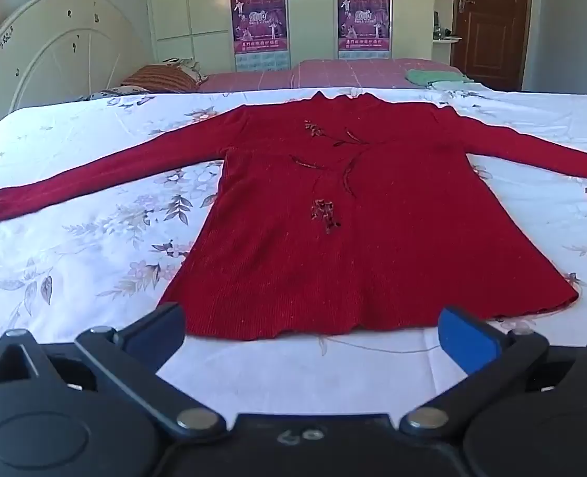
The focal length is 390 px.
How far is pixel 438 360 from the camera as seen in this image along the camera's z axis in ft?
0.883

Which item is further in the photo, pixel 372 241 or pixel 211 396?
pixel 372 241

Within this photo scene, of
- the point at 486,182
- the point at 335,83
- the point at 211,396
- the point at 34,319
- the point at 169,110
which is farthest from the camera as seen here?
the point at 335,83

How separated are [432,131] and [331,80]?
1335 mm

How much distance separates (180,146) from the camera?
0.578 meters

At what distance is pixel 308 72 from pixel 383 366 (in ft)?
6.284

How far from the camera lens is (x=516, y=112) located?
0.689 meters

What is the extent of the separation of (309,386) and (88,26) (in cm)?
190.8

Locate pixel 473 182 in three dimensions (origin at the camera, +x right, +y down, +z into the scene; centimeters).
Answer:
(23.2, -7.0, 46.0)

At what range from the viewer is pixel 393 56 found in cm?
261.6

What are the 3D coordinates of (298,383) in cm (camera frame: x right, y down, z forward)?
(0.3, 10.3, 26.4)

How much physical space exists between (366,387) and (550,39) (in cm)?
378.6

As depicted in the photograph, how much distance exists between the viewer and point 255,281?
34.3 centimetres

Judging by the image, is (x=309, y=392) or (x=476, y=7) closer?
(x=309, y=392)

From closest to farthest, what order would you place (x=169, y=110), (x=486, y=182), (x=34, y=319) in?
1. (x=34, y=319)
2. (x=486, y=182)
3. (x=169, y=110)

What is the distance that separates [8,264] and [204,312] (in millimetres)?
270

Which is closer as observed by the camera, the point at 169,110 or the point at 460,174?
the point at 460,174

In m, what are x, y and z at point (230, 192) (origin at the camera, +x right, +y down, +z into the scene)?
(-0.076, -0.055, 0.461)

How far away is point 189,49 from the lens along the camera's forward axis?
250.9 centimetres

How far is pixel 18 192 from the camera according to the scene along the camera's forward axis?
0.485 m

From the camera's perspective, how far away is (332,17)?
2.432 metres

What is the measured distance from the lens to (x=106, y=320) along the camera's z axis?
1.022 feet

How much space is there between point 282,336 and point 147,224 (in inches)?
8.77
